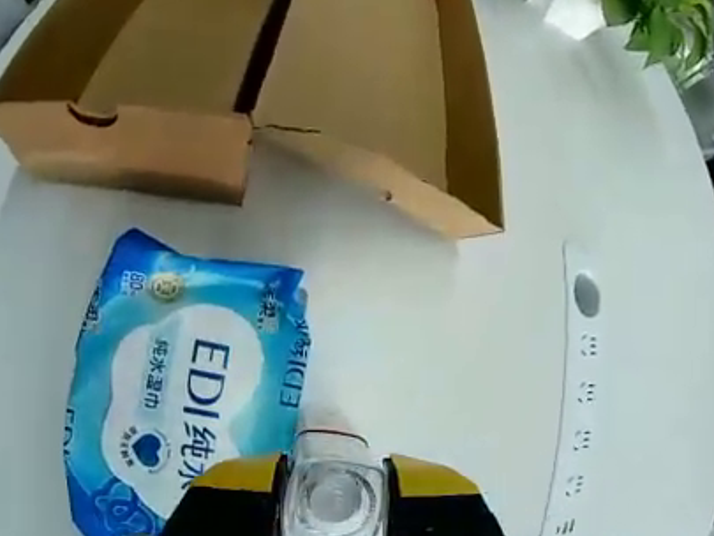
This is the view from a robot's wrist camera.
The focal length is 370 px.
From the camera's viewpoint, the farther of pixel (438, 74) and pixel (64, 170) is pixel (438, 74).
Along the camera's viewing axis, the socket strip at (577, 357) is 0.277 metres out.
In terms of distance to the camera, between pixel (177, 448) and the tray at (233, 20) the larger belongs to the tray at (233, 20).
